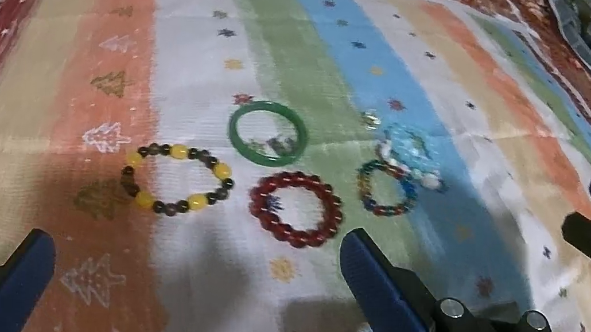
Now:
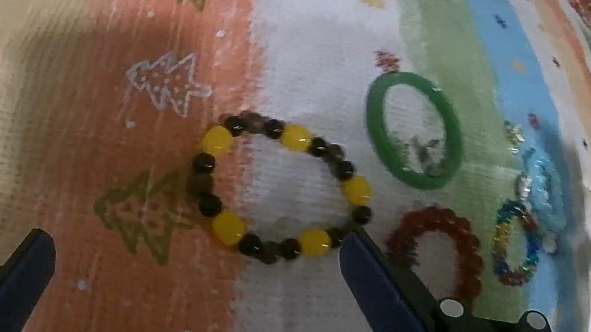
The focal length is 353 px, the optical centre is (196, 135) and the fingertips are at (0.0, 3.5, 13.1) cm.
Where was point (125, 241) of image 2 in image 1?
[90, 213]
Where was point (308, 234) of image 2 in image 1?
[193, 197]
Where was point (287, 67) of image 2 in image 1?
[174, 117]
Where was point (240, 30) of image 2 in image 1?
[144, 104]
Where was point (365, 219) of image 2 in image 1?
[230, 185]
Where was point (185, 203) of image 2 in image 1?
[120, 191]
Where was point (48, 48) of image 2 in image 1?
[38, 130]
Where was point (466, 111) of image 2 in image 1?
[316, 114]
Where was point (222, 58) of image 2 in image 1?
[135, 121]
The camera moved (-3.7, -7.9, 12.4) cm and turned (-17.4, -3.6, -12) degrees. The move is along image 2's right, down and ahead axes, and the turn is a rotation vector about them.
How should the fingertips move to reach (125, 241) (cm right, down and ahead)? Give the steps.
In image 1: (90, 213)
Lens distortion: small
With the camera's turn undone = (90, 213) rotated by (17.4, 3.6, 12) degrees = (112, 84)
Disparity in y = 84 - 241 = -157 px
Pixels from centre = 84 - 135 = -51 px
Depth = (focal length * move down - pixels from centre * move ahead) / disparity = (353 * (-7.9) - (-51) * 12.4) / (-157) = (-2788.7 - (-632.4)) / (-157) = -2156.3 / (-157) = 13.7 cm
Right of the camera ~ -2.9 cm
Down from the camera ~ 4.3 cm
Offset = (right, down, depth) - fingertips = (-2.9, 4.3, 13.7) - (0.0, 3.5, 13.1) = (-2.9, 0.8, 0.6) cm
Would the fingertips close on that exact spot? maybe
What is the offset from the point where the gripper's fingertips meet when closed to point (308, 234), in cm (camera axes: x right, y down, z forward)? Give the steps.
In image 1: (193, 197)
Lens distortion: small
With the camera's turn undone = (193, 197) rotated by (17.4, 3.6, 12) degrees = (214, 90)
Disparity in y = 90 - 234 = -144 px
Pixels from centre = 90 - 135 = -45 px
Depth = (focal length * move down - pixels from centre * move ahead) / disparity = (353 * (-7.9) - (-45) * 12.4) / (-144) = (-2788.7 - (-558)) / (-144) = -2230.7 / (-144) = 15.5 cm
Right of the camera ~ 5.2 cm
Down from the camera ~ 4.6 cm
Offset = (right, down, depth) - fingertips = (5.2, 4.6, 15.5) - (0.0, 3.5, 13.1) = (5.2, 1.1, 2.4) cm
Would the fingertips close on that exact spot? no
